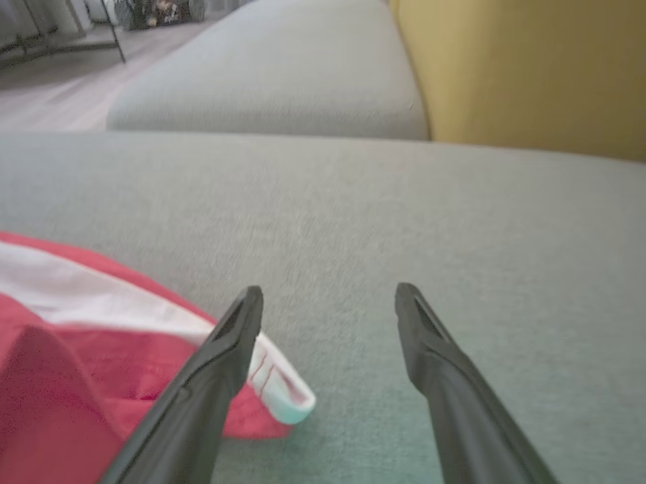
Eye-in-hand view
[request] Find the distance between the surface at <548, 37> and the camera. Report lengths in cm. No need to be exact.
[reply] 39 cm or so.
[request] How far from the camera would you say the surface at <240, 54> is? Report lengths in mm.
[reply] 658 mm from the camera.
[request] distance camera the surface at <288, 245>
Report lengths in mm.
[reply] 228 mm or so.
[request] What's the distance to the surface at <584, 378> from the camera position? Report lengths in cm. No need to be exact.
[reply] Roughly 16 cm from the viewpoint.
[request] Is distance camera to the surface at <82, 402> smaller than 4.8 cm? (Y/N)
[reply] N
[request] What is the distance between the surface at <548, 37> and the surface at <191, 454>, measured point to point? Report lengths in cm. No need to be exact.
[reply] Roughly 52 cm.
